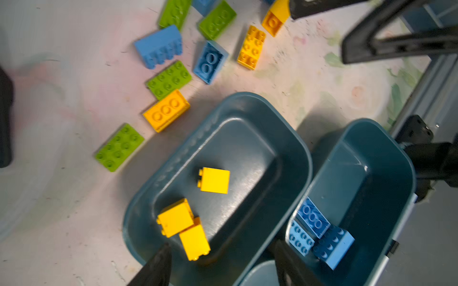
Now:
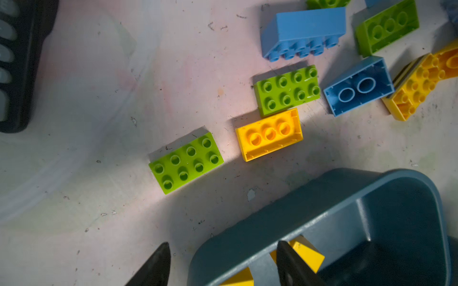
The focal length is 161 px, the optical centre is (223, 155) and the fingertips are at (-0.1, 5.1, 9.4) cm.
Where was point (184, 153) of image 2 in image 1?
[114, 141]
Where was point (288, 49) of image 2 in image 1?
[152, 58]
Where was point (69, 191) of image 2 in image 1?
[49, 193]
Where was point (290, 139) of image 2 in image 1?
[182, 108]
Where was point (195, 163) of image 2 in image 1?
[123, 145]
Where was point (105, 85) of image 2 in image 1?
[53, 120]
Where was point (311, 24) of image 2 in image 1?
[158, 40]
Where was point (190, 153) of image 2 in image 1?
[118, 140]
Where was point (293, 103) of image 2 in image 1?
[174, 87]
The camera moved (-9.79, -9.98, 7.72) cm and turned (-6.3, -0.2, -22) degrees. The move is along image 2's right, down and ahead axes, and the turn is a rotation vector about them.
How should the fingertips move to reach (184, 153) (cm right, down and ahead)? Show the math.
In image 1: (114, 141)
Lens distortion: small
Corrected for the turn = (114, 141) rotated by (6.3, 0.2, 22) degrees = (128, 82)
Parallax in y = 82 − 153 = -71 px
Pixels from centre = 82 − 155 = -73 px
Depth = (focal length × move down − pixels from centre × move ahead) ÷ parallax = (161 × (-9.98) − (-73) × 7.72) ÷ (-71) = (-1606.78 − (-563.56)) ÷ (-71) = -1043.22 ÷ (-71) = 14.7 cm
Right of the camera = (x − centre x) × depth ÷ focal length = (184 − 223) × 14.7 ÷ 161 = -3.6 cm
Down from the camera = (y − centre y) × depth ÷ focal length = (153 − 155) × 14.7 ÷ 161 = -0.2 cm
Offset = (right, down, depth) − fingertips = (-3.6, -0.2, 14.7) − (-0.1, 5.1, 9.4) = (-3.5, -5.3, 5.3) cm
Between the fingers? no
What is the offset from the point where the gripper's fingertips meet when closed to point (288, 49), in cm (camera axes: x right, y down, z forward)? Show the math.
In image 1: (152, 58)
Lens distortion: small
Corrected for the turn = (152, 58) rotated by (6.3, 0.2, 22) degrees = (195, 11)
Parallax in x = 195 − 288 = -93 px
Pixels from centre = 195 − 223 = -28 px
Depth = (focal length × move right − pixels from centre × move ahead) ÷ parallax = (161 × (-9.79) − (-28) × 7.72) ÷ (-93) = (-1576.19 − (-216.16)) ÷ (-93) = -1360.03 ÷ (-93) = 14.6 cm
Right of the camera ≈ 5.9 cm
Down from the camera ≈ -9.0 cm
Offset = (right, down, depth) − fingertips = (5.9, -9.0, 14.6) − (-0.1, 5.1, 9.4) = (6.0, -14.1, 5.2) cm
Between the fingers? no
